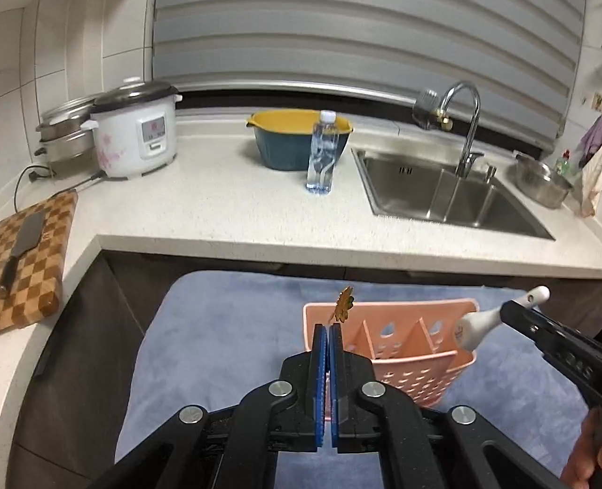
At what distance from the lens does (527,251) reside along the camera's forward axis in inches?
20.91

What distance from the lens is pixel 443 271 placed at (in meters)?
0.509

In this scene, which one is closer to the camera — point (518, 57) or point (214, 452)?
point (214, 452)

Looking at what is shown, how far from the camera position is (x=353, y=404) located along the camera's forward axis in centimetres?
7.5

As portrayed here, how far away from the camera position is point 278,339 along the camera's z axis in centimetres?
39.6

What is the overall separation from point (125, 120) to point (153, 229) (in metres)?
0.303

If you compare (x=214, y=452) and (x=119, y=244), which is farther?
(x=119, y=244)

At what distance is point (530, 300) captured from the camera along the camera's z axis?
6.85 inches

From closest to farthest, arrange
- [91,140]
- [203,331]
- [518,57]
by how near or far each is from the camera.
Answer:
1. [203,331]
2. [91,140]
3. [518,57]

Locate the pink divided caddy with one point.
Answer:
(426,355)

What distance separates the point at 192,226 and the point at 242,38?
0.693 metres

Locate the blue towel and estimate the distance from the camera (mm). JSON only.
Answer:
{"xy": [232, 327], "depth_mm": 408}

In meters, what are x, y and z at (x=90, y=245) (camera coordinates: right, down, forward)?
(-0.414, -0.003, 0.455)

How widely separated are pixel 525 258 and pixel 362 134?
649mm

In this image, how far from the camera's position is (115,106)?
0.523 metres

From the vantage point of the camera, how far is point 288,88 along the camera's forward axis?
0.872 metres

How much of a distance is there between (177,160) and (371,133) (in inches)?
24.76

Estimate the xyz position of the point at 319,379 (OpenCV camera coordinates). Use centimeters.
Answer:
(0.5, 4.3, 8.6)

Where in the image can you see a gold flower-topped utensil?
(343, 304)

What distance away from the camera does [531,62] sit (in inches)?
27.14
